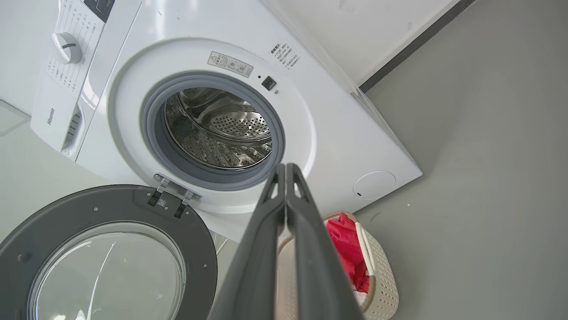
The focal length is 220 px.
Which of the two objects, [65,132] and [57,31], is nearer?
[57,31]

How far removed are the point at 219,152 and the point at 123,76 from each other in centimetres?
40.5

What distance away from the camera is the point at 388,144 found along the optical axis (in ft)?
1.660

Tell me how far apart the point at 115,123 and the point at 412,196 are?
766mm

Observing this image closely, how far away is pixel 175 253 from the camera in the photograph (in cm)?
56.1

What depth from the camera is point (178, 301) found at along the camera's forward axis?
0.538 metres

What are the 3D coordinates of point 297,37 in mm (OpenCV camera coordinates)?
(27, -204, 371)

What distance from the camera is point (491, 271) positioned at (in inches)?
15.24

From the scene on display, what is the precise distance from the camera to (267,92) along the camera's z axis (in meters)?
0.451

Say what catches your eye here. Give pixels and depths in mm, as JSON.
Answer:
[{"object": "door", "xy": [106, 253], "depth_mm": 480}]

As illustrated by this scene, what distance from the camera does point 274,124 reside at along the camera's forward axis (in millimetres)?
495

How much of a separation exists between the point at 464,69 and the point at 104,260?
111.7 centimetres

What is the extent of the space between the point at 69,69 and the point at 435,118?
924 millimetres

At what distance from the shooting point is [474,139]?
0.540 metres

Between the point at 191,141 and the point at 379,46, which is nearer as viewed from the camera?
the point at 191,141

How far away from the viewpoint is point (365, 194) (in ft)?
2.012

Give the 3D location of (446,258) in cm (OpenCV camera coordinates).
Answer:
(35.2, 21.4, 45.5)

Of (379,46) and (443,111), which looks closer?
(443,111)
